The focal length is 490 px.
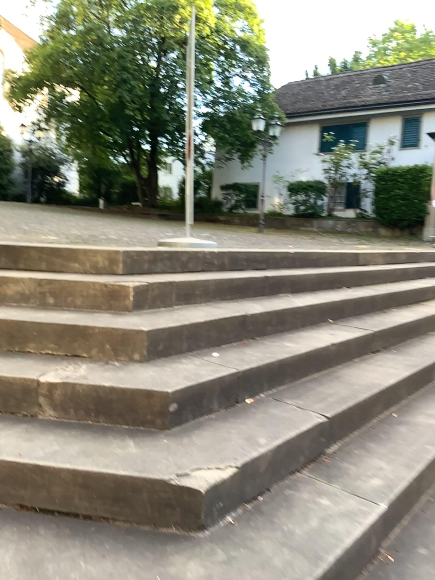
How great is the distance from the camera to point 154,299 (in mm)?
2605

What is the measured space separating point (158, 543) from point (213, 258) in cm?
218

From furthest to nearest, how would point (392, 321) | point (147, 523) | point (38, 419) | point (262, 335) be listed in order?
point (392, 321) → point (262, 335) → point (38, 419) → point (147, 523)

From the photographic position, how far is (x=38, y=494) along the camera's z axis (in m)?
1.48

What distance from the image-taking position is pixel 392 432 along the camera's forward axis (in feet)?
7.28

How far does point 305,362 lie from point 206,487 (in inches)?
47.9

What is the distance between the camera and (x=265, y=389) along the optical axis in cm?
220

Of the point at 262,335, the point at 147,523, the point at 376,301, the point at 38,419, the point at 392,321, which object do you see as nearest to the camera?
the point at 147,523

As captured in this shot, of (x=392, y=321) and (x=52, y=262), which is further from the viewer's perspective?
(x=392, y=321)

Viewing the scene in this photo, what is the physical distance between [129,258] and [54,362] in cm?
105

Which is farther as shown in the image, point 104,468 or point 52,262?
point 52,262

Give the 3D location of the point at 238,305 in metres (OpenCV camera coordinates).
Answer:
(0.13, 0.13, 2.89)

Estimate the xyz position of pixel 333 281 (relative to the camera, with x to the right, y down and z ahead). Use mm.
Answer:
(979, -23, 4082)

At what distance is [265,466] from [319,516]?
0.73ft

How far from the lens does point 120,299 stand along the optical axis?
8.07ft

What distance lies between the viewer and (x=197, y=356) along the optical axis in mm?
2166

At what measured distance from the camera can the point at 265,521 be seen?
1479mm

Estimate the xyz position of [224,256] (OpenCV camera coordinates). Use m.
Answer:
(0.05, -0.20, 3.44)

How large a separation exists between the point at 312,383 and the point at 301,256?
1942 millimetres

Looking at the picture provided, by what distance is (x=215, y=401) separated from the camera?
195 centimetres

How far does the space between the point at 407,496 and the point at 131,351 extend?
124 centimetres

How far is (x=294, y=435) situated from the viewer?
5.73ft
